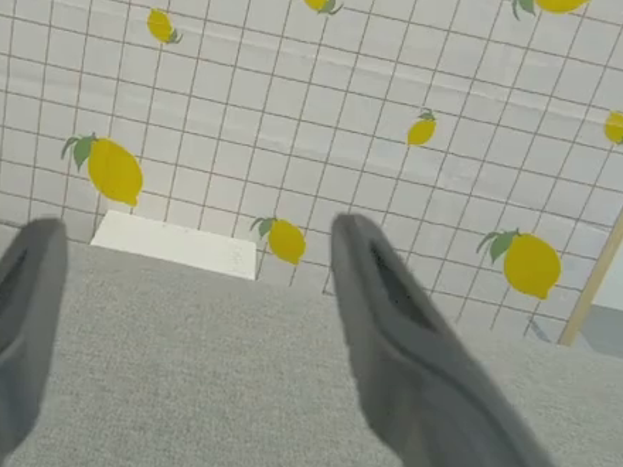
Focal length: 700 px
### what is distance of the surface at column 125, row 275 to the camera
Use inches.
Looks like 16.9 in.

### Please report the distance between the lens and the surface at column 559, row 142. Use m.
0.945 m.

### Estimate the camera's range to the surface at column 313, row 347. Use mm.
Depth: 405 mm.

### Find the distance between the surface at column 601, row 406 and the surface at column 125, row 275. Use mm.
It comes to 287 mm.

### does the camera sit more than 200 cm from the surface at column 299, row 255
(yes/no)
No

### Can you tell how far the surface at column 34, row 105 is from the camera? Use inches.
It's 34.3 in away.

